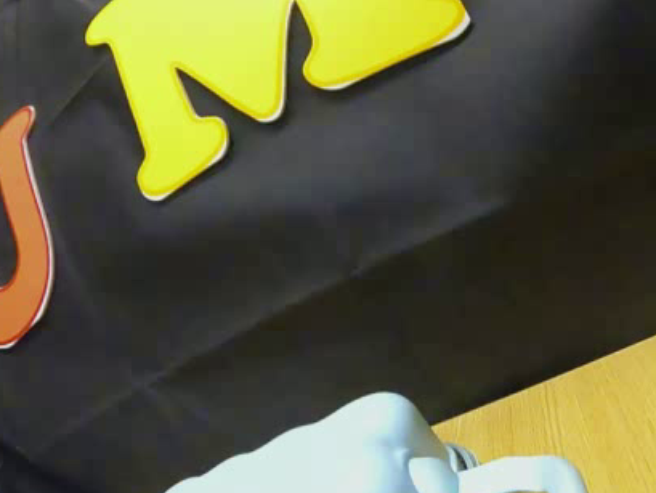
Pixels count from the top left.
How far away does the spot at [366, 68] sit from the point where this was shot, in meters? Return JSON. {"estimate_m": 0.400}
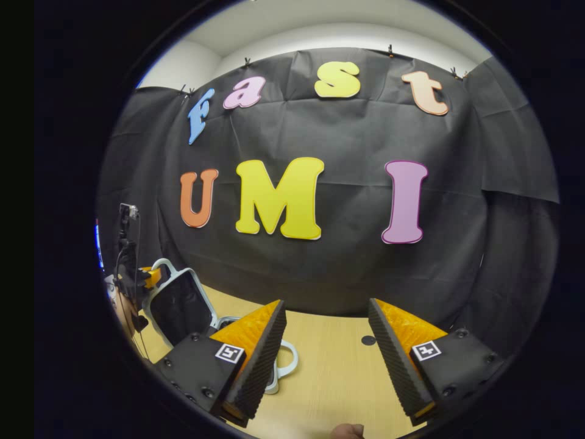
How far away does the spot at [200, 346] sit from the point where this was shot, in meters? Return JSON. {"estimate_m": 0.069}
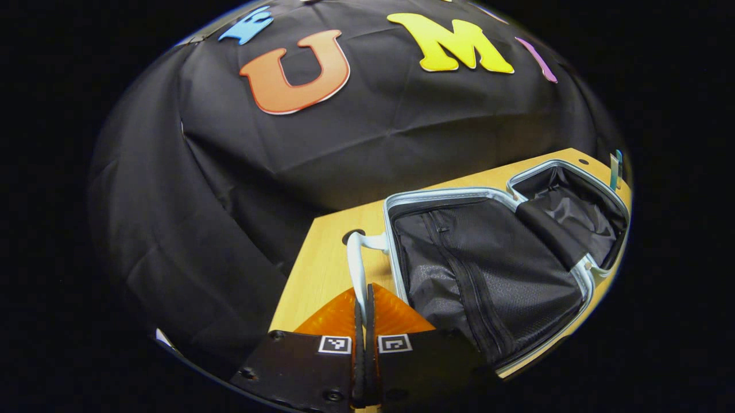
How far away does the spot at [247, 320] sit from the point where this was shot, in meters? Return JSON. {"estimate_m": 0.364}
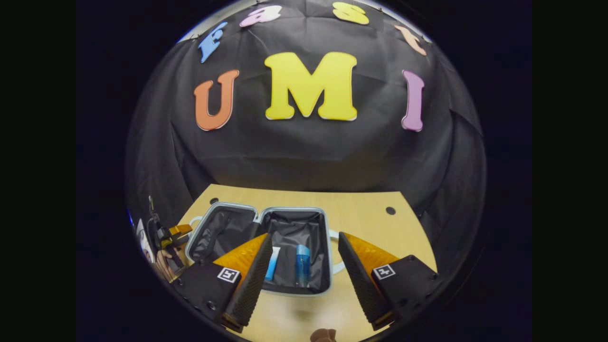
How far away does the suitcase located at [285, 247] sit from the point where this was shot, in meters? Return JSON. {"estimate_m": 0.452}
